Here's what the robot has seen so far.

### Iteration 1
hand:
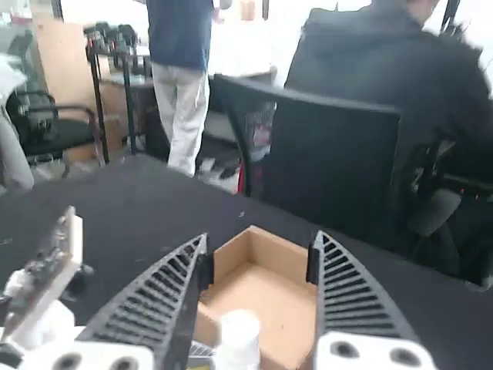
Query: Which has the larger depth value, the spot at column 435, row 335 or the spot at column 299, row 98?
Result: the spot at column 299, row 98
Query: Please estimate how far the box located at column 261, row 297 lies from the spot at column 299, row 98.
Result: about 39.4 centimetres

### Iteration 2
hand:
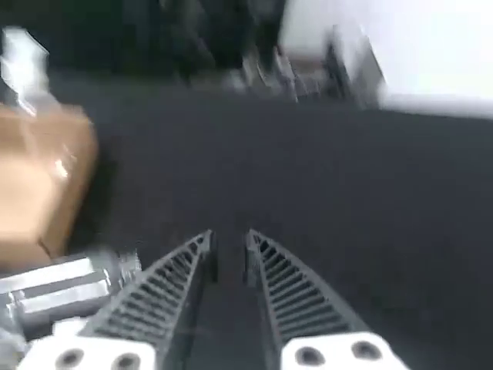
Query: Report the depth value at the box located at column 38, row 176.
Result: about 34.8 centimetres
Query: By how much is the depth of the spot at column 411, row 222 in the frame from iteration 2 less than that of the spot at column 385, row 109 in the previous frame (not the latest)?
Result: 25.1 centimetres
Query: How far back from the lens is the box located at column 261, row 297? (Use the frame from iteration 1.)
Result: about 40.8 centimetres
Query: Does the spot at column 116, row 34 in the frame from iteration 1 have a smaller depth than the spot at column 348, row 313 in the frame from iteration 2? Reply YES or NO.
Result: NO
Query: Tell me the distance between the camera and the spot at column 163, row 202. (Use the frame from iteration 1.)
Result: about 59.6 centimetres
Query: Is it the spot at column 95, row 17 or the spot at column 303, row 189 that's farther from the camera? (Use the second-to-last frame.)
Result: the spot at column 95, row 17
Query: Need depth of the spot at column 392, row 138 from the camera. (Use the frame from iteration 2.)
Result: about 41.9 centimetres
